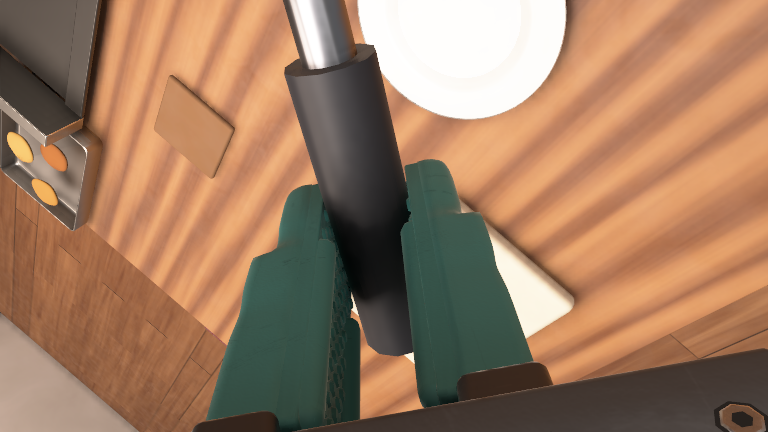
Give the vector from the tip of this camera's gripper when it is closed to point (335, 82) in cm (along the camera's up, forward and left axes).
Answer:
(2.7, -3.8, 0.8)

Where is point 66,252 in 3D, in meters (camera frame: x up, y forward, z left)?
(-0.179, 2.886, 1.556)

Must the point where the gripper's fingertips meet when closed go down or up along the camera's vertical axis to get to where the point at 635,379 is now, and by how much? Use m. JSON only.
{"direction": "down", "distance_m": 0.017}

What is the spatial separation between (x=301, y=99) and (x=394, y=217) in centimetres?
3.4

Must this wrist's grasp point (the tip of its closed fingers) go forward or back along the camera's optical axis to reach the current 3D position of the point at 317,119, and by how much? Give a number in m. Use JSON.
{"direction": "back", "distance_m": 0.034}

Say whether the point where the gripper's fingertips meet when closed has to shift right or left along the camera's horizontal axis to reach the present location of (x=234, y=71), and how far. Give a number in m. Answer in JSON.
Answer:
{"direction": "left", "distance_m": 0.161}

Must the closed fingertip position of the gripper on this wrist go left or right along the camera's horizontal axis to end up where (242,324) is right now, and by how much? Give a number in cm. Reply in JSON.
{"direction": "left", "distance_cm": 2.3}

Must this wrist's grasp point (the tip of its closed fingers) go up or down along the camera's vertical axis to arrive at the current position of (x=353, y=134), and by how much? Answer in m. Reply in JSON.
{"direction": "up", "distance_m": 0.018}

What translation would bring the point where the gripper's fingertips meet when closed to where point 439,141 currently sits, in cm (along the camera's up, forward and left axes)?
(7.3, 41.4, -5.5)

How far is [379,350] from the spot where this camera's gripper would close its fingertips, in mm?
34

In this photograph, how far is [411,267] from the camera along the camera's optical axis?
10.9 centimetres

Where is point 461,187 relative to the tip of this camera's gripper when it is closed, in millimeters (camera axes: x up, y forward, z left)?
(29, 431, -79)

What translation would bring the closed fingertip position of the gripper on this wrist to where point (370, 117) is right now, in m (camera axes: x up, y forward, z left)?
(0.021, -0.033, 0.001)

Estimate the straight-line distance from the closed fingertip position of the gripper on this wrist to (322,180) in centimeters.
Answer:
2.8

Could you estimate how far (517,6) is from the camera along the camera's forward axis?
45.8cm

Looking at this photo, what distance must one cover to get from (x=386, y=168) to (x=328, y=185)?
0.043 ft

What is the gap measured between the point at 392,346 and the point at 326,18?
0.266 feet

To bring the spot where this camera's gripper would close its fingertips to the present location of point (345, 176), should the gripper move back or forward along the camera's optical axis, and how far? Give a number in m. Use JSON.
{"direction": "back", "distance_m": 0.028}

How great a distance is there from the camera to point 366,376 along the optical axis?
33.31 inches

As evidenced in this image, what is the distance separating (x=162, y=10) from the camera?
0.644 m
